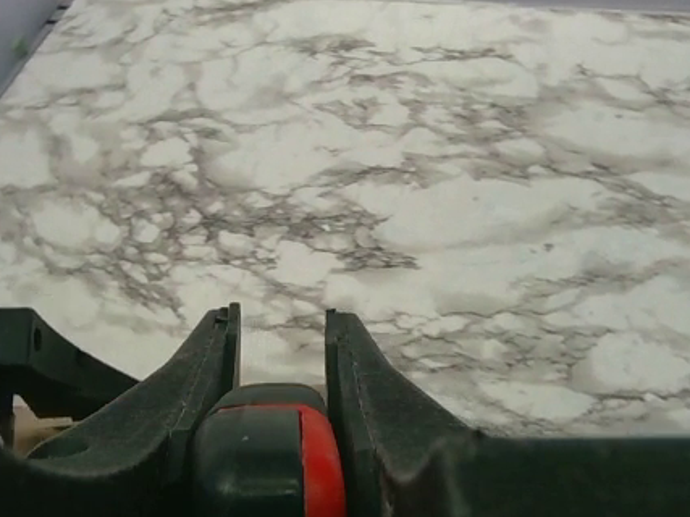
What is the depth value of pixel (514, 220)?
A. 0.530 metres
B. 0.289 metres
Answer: A.
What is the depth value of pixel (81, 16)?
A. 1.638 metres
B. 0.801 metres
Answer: B.
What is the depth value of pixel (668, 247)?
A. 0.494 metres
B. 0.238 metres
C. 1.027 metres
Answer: A.
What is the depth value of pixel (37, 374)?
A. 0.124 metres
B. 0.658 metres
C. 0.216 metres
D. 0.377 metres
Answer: C.
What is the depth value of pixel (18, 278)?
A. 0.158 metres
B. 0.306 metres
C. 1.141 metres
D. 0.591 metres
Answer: D.
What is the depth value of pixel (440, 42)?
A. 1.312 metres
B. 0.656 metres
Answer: B.
